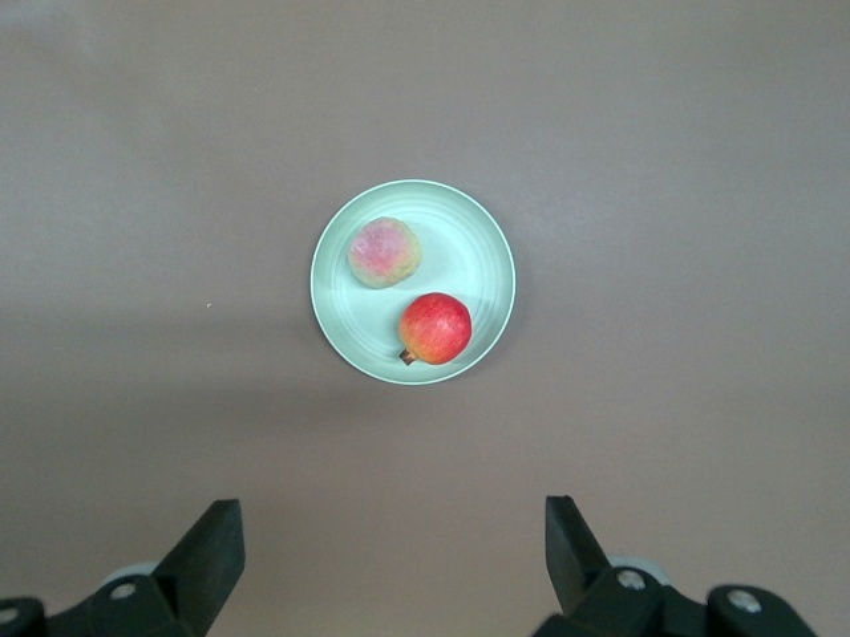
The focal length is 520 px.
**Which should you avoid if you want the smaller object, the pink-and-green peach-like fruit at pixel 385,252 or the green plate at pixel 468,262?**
the green plate

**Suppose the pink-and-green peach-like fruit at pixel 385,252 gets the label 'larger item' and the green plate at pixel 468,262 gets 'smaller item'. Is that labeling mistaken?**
yes

